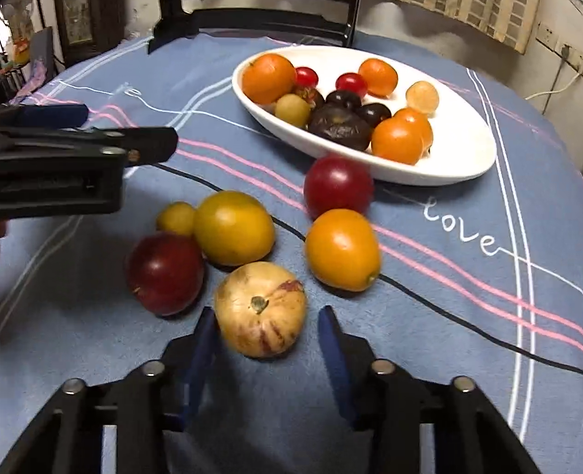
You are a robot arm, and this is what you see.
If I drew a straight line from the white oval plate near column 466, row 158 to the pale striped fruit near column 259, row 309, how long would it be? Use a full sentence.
The distance of the white oval plate near column 466, row 158 from the pale striped fruit near column 259, row 309 is about 0.216 metres.
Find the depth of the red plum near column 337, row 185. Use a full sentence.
The distance from the camera to the red plum near column 337, row 185 is 0.146 metres.
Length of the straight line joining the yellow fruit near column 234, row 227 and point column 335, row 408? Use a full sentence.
From the yellow fruit near column 234, row 227 to point column 335, row 408 it is 0.095 metres.
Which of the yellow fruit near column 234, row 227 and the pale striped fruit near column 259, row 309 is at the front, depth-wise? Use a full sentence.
Between the yellow fruit near column 234, row 227 and the pale striped fruit near column 259, row 309, the one closer to the camera is the pale striped fruit.
